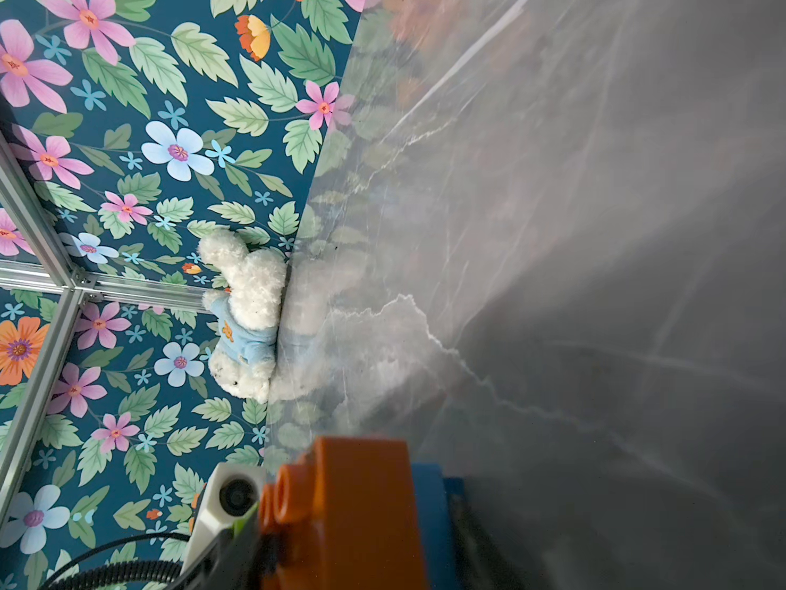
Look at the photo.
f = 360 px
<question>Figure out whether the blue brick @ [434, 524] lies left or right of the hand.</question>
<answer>right</answer>
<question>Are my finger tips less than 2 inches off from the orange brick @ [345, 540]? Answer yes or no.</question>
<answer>yes</answer>
